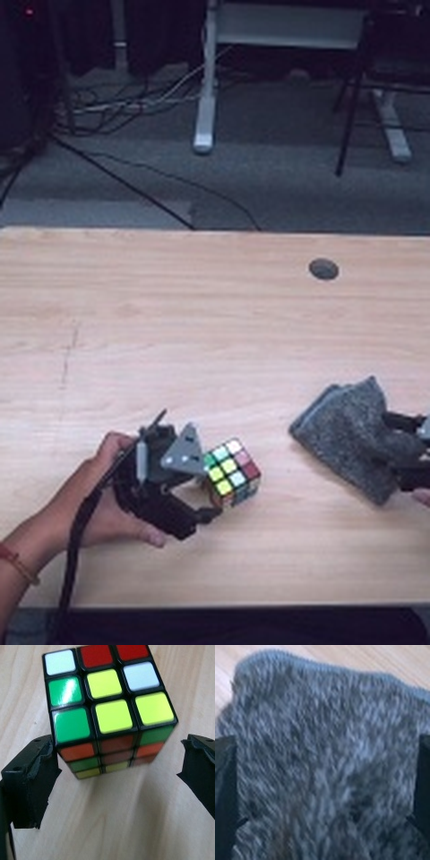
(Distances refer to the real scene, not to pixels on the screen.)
If I drew a straight line from the spot at pixel column 260, row 767 to the spot at pixel column 427, row 757, how long would it be?
Answer:
94 mm
Give me the depth of the spot at pixel column 260, row 767.
Answer:
177 mm
What is the depth value of the spot at pixel column 410, row 667?
Answer:
249 mm
Say which is nearer to the lens: the spot at pixel column 215, row 853 or the spot at pixel column 427, row 757.
Answer:
the spot at pixel column 215, row 853
Looking at this photo, is the spot at pixel column 383, row 669 or the spot at pixel column 219, row 767 farther from where the picture was taken?
Answer:
the spot at pixel column 383, row 669
How far is the spot at pixel column 302, row 708 from where the picture was taken?
Answer:
193 mm
